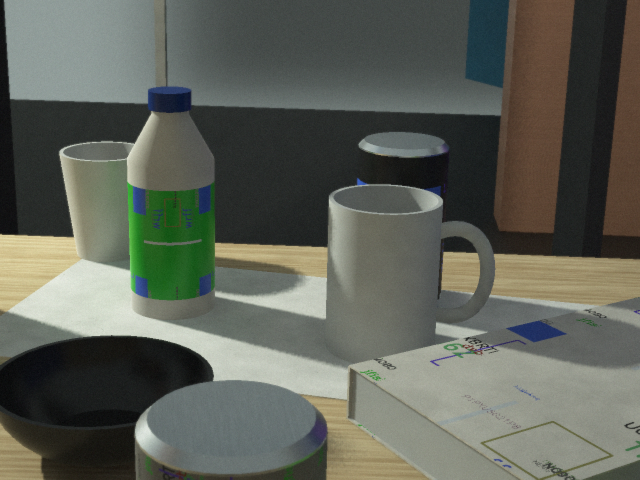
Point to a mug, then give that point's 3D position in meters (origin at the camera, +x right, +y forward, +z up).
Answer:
[391, 271], at (0.045, 0.701, -0.020)

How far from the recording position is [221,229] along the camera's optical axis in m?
3.40

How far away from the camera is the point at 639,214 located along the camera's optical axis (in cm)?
340.0

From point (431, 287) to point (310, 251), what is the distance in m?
0.24

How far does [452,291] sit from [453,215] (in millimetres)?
2769

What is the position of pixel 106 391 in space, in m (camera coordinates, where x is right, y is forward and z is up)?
(-0.125, 0.652, -0.089)

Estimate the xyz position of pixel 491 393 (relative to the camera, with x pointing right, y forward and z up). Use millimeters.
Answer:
(94, 607, -84)

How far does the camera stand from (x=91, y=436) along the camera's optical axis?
54.9 centimetres

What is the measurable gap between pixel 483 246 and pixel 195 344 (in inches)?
7.99

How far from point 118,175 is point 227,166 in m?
3.30

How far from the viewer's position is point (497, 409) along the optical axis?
58.8cm

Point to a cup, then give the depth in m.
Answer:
(98, 198), 0.883 m

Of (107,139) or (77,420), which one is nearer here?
(77,420)

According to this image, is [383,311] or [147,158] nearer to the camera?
[383,311]

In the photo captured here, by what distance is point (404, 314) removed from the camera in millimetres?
712

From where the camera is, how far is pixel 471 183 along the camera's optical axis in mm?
4009

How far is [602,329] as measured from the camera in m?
0.70

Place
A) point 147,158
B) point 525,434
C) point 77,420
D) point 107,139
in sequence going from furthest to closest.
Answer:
point 107,139
point 147,158
point 77,420
point 525,434

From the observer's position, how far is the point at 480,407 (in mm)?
590
